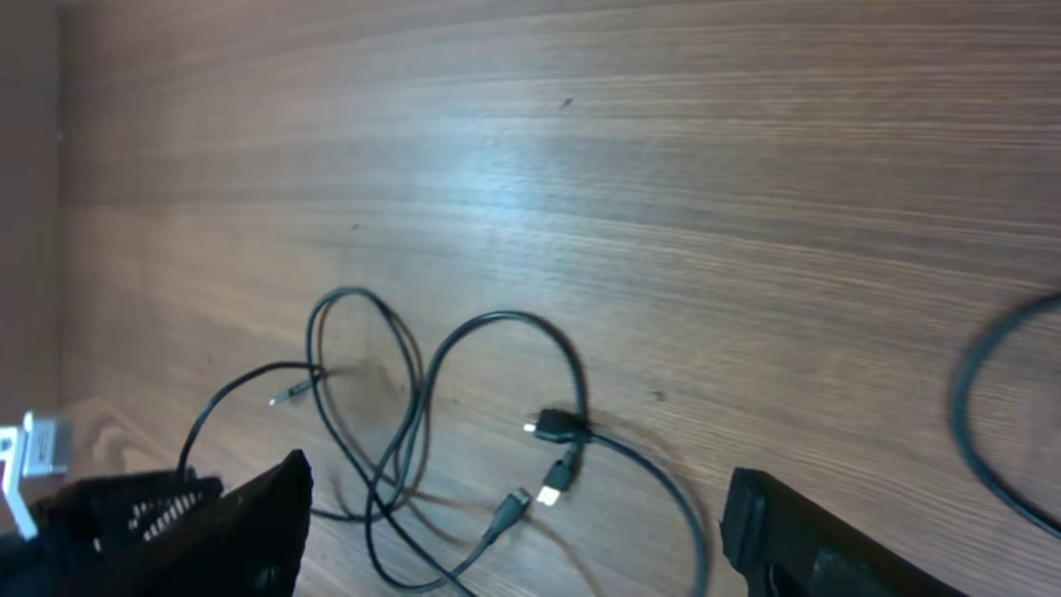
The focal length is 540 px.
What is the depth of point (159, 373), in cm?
67.1
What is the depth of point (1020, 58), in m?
0.246
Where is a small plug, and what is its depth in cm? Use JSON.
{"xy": [514, 506], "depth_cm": 39.9}
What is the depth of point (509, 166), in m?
0.390
